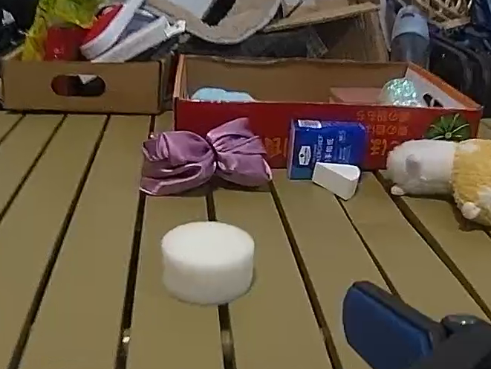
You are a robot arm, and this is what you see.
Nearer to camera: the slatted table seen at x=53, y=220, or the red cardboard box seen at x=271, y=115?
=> the slatted table
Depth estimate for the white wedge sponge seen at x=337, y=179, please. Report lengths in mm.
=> ~497 mm
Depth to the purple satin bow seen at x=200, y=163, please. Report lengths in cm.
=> ~48.3 cm
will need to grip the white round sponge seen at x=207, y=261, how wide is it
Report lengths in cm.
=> ~6.0 cm
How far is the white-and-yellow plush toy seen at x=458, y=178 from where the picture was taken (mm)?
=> ~440 mm
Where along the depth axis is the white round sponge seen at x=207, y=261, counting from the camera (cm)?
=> ~33.6 cm
